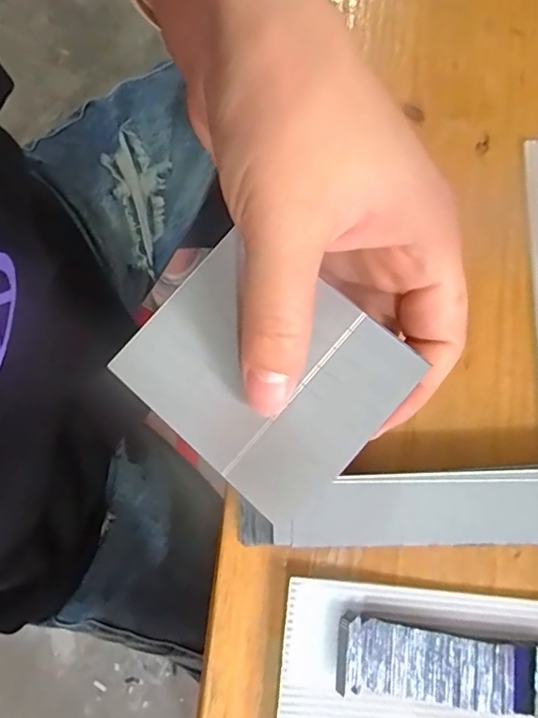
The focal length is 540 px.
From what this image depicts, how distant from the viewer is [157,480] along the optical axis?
1.695ft

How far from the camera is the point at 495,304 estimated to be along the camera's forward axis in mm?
253

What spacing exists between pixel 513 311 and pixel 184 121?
458 millimetres

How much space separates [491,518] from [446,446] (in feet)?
0.118

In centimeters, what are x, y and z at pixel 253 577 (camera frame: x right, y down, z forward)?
(-0.7, 9.6, 23.7)

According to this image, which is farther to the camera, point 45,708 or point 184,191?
point 45,708

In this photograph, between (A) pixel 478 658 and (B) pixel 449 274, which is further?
(A) pixel 478 658

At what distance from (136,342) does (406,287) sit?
0.283 feet

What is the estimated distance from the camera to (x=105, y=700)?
0.945 meters

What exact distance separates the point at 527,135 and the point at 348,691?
0.272m

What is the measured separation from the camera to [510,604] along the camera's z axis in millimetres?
234

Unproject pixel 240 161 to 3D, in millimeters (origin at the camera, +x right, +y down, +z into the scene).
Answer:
(-7, -50, 136)

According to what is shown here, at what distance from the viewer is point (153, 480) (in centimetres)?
51.4

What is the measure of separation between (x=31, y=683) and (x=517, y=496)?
102.8 centimetres

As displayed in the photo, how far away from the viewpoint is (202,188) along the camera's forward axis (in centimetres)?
62.4

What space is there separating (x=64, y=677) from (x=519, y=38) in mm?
1103

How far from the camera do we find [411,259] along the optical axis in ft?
0.518

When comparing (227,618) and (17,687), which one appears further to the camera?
(17,687)

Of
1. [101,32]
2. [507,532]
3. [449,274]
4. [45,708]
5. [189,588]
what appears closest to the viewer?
[449,274]

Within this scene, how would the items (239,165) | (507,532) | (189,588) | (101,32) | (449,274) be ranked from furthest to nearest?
(101,32) > (189,588) > (507,532) > (449,274) > (239,165)

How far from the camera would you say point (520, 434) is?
248 millimetres

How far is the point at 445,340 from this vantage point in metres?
0.168

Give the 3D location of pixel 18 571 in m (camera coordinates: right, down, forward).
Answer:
(-0.168, 0.142, 0.362)
